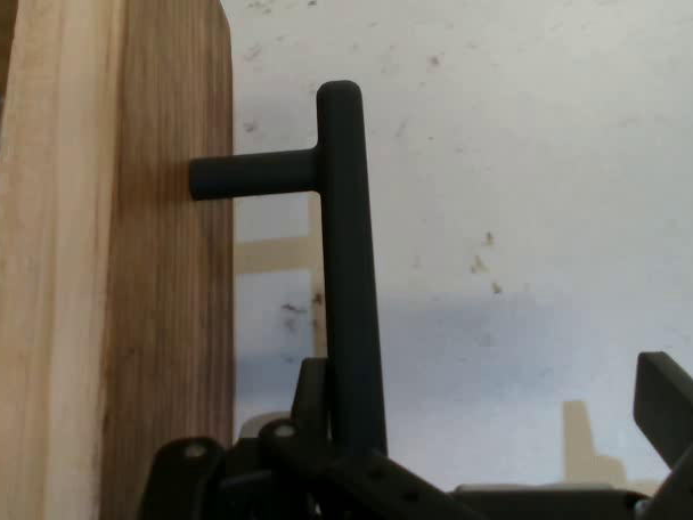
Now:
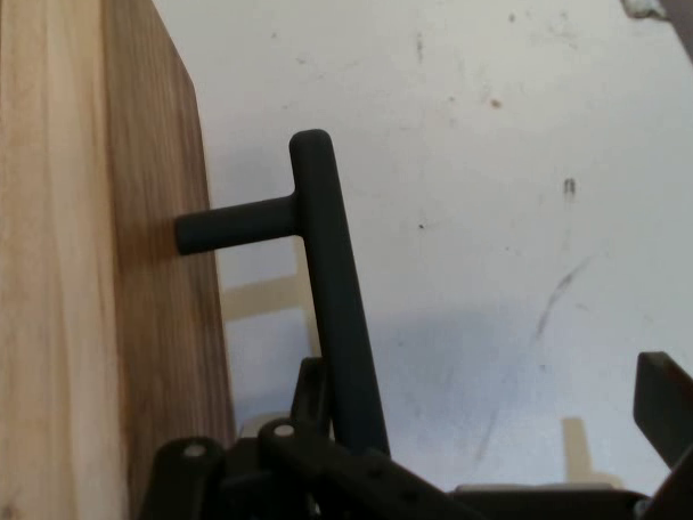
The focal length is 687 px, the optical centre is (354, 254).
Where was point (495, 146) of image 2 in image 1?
out of view
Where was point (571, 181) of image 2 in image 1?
out of view
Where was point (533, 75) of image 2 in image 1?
out of view
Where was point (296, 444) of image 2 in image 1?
on the gripper
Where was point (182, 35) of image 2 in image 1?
out of view
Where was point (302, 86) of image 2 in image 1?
[598, 5]
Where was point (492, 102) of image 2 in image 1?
out of view
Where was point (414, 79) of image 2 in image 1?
out of view
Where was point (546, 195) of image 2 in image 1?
out of view
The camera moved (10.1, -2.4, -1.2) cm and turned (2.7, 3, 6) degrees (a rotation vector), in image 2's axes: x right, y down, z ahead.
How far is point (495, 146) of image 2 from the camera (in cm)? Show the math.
In image 1: out of view, so can't triangulate
Estimated depth ≈ 29.6 cm
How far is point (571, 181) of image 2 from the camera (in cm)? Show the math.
In image 1: out of view, so can't triangulate
Estimated depth ≈ 28.6 cm
